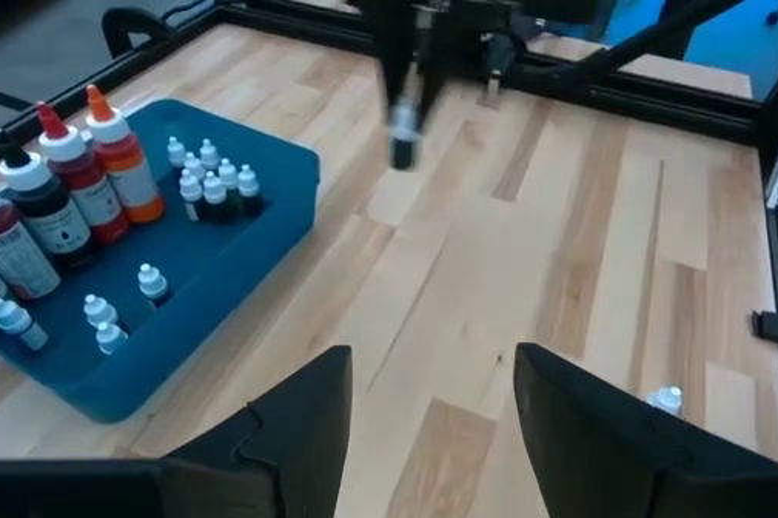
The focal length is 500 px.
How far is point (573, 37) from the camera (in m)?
0.747
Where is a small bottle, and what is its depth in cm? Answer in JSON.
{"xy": [13, 318], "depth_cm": 33.0}
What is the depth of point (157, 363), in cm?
32.9
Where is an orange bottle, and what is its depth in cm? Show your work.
Position in the image: (116, 141)
Edge pixels: (88, 89), (153, 220)
Size in the image = sqrt((153 - 88)**2 + (220 - 89)**2) = 146 px
Physical size ~ 11.6 cm
Depth = focal length * physical size / size in the image = 500 * 11.6 / 146 = 39.7 cm
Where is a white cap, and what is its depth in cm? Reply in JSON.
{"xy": [26, 178], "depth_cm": 34.1}
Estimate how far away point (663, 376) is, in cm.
36.6
